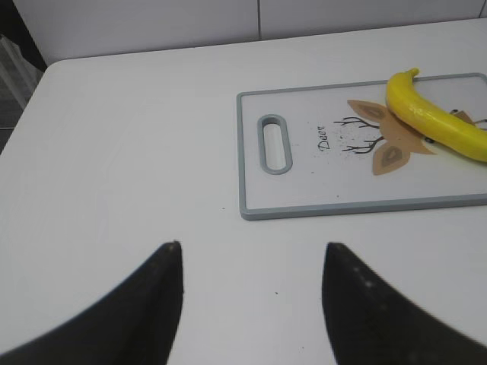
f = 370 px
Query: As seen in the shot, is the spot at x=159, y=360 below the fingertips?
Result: yes
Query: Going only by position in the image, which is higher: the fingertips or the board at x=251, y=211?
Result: the board at x=251, y=211
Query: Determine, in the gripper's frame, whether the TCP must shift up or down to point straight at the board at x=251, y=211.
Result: down
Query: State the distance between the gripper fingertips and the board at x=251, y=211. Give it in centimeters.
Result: 30.6 centimetres
